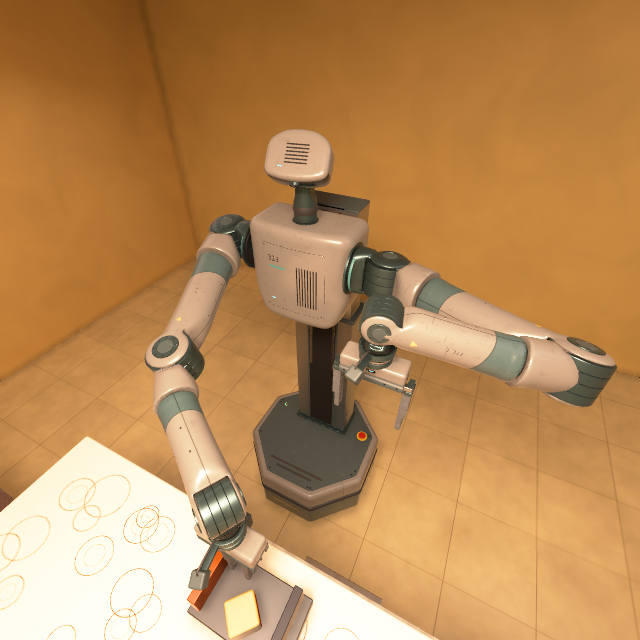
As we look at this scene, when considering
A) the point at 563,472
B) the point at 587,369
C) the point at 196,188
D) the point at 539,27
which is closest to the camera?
the point at 587,369

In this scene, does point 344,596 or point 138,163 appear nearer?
point 344,596

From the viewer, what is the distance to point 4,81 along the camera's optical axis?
180.5 centimetres

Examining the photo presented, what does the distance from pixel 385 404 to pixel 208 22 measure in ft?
8.51

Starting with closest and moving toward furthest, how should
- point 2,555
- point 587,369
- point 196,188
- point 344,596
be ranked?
point 587,369 → point 344,596 → point 2,555 → point 196,188

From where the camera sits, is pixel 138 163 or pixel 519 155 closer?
pixel 519 155

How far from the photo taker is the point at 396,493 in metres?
1.68

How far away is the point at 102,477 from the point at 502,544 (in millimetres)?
1584

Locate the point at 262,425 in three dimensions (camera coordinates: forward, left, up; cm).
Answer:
(165.9, 27.3, -50.0)

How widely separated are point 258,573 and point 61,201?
8.060 ft

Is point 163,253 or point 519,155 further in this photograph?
point 163,253

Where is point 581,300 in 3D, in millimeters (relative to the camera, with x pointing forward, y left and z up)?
(2141, -1601, 119)

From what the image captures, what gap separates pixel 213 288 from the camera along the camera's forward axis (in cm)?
87.1

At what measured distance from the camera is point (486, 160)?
6.376 ft

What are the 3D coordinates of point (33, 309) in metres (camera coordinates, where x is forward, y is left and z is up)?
(2.240, 1.834, 0.067)

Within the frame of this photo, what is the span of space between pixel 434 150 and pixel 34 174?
2.33 m

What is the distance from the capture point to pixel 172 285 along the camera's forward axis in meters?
3.03

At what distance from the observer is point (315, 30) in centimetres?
195.1

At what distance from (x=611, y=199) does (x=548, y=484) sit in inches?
58.14

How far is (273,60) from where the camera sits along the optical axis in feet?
7.02

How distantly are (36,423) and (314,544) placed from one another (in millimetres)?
1673

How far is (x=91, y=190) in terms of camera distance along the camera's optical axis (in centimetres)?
235.2

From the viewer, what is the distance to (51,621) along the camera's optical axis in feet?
2.31
